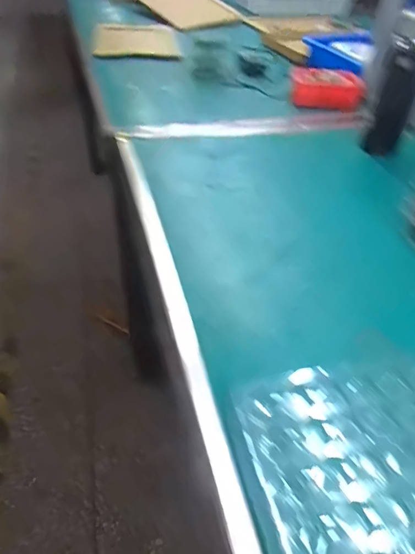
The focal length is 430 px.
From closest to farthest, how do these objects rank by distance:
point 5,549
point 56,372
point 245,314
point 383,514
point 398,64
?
point 383,514 → point 245,314 → point 398,64 → point 5,549 → point 56,372

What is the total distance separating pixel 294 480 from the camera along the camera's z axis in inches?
13.20

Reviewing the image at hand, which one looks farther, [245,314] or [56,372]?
[56,372]

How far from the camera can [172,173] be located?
696 millimetres

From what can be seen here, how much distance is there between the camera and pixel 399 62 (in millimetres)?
720

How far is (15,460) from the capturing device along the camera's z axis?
1040mm

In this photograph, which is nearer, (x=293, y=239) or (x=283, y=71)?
(x=293, y=239)

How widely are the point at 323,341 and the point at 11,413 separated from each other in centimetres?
95.2

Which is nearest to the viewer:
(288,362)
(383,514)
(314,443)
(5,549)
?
(383,514)

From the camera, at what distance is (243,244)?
1.860ft

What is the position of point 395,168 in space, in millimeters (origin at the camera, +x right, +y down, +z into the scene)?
(372, -215, 849)

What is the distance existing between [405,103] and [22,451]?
1131 millimetres

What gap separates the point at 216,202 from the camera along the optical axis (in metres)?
0.63

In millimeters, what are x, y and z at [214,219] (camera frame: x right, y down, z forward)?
(11, -82, 613)

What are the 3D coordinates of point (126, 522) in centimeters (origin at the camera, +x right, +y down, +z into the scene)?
(-18.3, 55.4, 96.9)

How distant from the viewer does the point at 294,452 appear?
0.35 metres

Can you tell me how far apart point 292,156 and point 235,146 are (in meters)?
0.15

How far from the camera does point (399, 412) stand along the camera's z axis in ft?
1.27

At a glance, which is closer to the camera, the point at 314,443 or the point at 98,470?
the point at 314,443

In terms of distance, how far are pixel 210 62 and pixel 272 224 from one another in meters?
0.83

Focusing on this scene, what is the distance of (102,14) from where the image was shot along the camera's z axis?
2268 millimetres

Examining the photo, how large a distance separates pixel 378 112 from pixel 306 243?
38.3 cm

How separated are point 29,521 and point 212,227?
0.83 m
